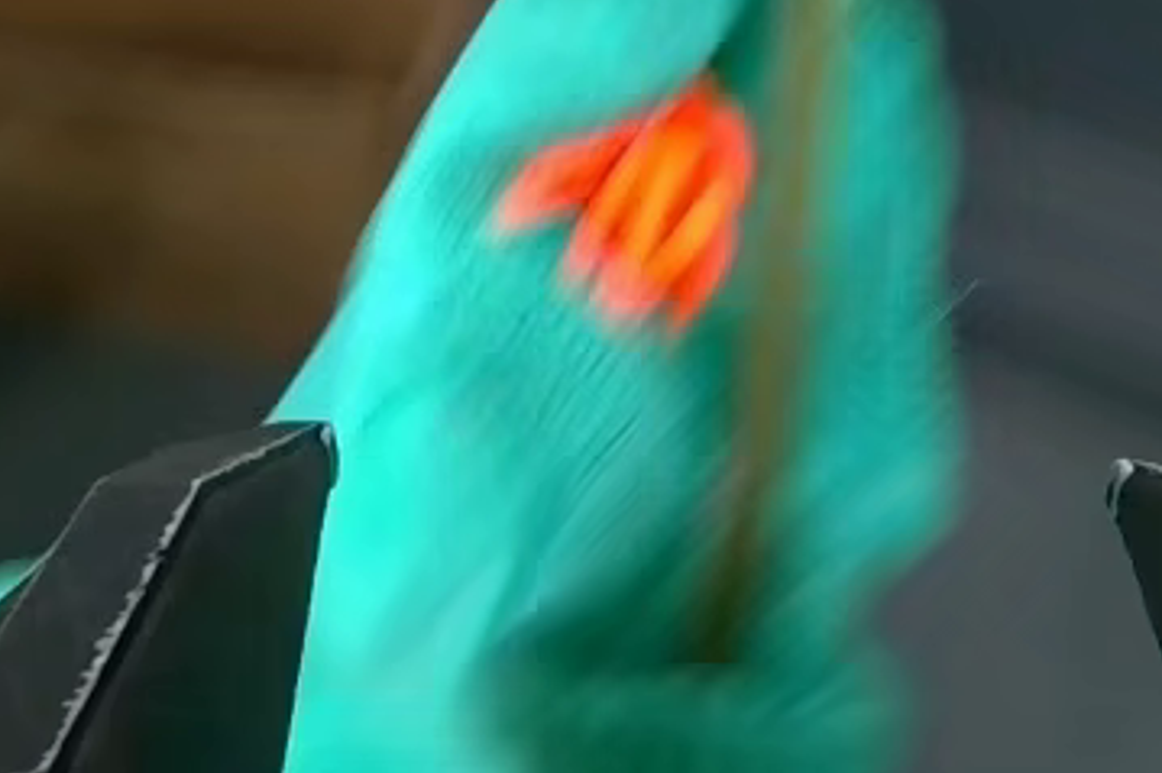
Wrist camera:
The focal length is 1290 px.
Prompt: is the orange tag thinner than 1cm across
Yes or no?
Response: No

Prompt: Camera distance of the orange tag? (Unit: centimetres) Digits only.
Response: 12.7

